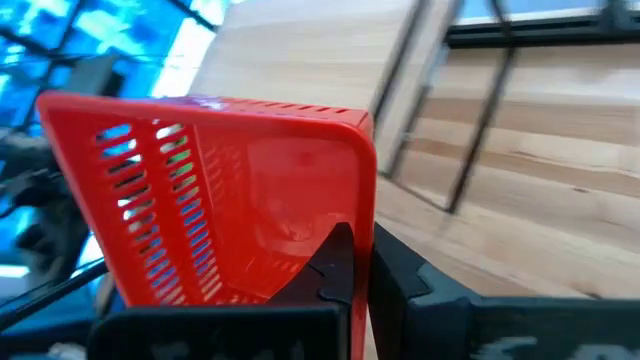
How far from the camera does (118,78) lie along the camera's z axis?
38.53 inches

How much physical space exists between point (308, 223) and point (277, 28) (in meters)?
0.322

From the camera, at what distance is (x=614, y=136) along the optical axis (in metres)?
0.286

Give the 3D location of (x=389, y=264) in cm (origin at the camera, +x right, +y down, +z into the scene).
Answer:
(1.5, 1.9, 7.4)

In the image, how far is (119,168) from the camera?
13.4 cm

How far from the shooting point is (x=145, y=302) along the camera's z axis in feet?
0.484

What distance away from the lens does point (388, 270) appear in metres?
0.071

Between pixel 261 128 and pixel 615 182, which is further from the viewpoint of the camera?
pixel 615 182

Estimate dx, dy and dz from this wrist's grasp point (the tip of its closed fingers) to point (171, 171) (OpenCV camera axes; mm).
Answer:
(-83, -23, 42)

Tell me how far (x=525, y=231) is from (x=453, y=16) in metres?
0.207

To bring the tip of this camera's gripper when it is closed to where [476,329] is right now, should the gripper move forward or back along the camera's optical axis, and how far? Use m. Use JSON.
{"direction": "back", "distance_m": 0.071}

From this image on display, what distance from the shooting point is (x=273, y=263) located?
180mm

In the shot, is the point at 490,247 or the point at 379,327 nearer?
the point at 379,327

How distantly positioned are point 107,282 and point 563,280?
0.951 meters

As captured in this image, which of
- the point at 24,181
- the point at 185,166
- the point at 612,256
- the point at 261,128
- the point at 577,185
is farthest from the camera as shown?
the point at 24,181

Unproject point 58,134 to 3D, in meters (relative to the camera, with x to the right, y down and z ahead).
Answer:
(-0.092, -0.016, 0.110)

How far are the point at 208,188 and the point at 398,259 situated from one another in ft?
0.404

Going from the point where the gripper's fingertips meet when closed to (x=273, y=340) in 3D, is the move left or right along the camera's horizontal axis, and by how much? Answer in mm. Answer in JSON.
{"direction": "left", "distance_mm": 16}

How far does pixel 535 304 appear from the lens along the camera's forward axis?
0.114 feet

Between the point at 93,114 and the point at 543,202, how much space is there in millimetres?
351

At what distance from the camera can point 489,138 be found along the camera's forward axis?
0.354m

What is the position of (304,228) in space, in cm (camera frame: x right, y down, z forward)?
(-1.1, 2.4, 16.9)

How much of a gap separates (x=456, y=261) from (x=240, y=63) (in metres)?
0.363

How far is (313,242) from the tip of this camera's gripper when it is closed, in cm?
6.4

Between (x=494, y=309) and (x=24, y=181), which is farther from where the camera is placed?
(x=24, y=181)

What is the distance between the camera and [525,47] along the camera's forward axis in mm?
358

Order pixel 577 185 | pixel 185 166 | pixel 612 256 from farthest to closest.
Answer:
pixel 577 185, pixel 612 256, pixel 185 166
